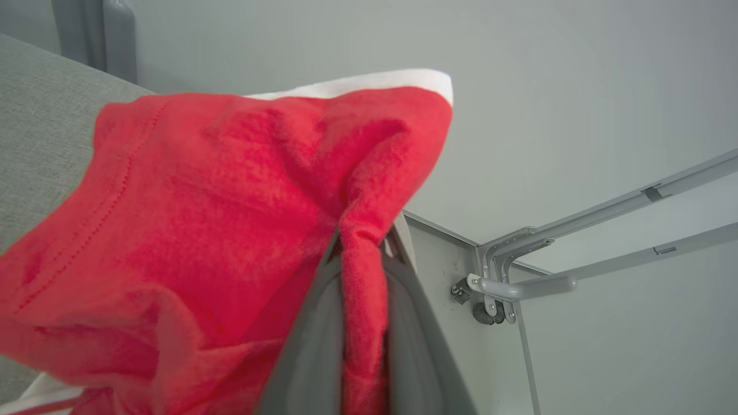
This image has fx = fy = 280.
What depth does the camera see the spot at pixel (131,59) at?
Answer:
0.440 m
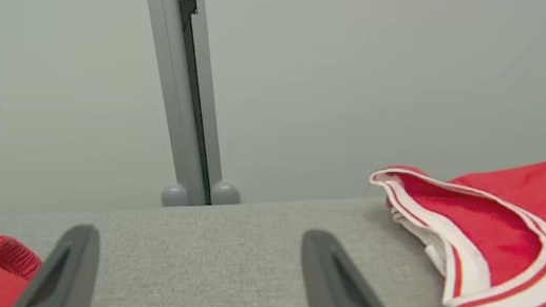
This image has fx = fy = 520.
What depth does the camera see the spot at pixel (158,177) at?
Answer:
0.710 m
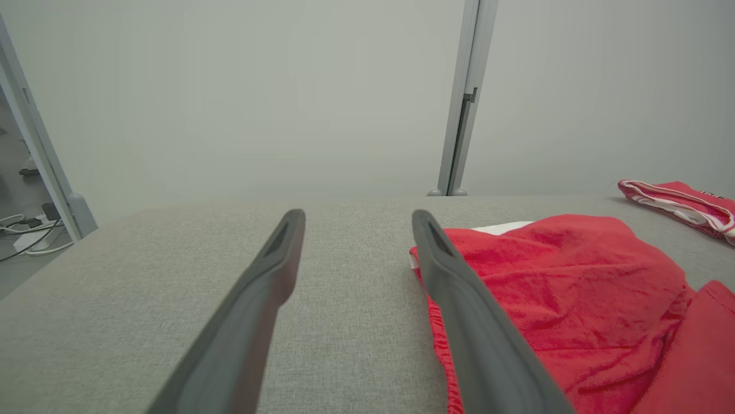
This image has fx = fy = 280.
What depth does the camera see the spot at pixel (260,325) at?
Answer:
0.066 m
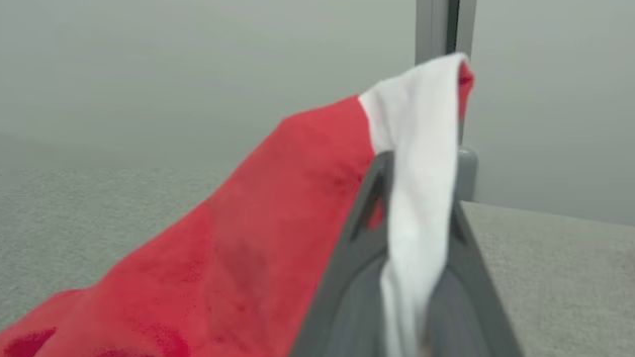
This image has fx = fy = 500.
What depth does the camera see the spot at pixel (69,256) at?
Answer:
0.323 m
